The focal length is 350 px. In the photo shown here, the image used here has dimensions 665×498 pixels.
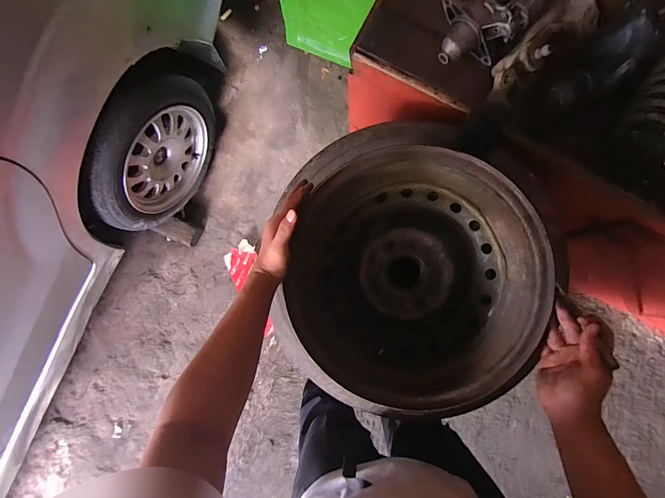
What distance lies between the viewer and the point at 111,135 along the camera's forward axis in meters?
0.965

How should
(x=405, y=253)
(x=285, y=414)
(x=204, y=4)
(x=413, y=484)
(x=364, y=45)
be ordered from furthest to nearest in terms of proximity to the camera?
(x=285, y=414)
(x=204, y=4)
(x=364, y=45)
(x=405, y=253)
(x=413, y=484)

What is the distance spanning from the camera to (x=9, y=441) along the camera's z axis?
117.9 cm

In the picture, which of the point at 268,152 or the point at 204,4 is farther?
the point at 268,152

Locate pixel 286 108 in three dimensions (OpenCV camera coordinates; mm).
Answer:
(-190, -583, 1457)

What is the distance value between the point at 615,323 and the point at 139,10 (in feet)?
5.667

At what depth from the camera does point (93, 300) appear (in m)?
1.265

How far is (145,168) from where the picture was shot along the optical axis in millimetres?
1154

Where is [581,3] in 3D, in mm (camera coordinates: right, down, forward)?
(419, -414, 592)

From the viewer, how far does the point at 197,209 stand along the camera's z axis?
58.36 inches

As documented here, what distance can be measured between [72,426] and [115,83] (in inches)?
53.43

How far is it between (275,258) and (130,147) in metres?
0.826

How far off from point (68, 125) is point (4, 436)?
1051 millimetres

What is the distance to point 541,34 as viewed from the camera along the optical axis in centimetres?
62.1

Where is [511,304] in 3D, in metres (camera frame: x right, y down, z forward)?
(0.277, 0.085, 0.545)

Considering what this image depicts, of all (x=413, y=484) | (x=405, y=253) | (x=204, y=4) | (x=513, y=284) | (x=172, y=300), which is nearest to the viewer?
(x=413, y=484)

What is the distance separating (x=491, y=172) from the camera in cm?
49.5

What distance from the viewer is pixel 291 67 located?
1.424 metres

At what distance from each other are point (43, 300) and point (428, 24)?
122.7 centimetres

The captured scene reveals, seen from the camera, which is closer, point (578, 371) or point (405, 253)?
point (578, 371)

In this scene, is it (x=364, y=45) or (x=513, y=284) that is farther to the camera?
(x=364, y=45)

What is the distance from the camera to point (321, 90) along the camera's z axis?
1.343m

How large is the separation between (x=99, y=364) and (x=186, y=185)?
0.836 metres
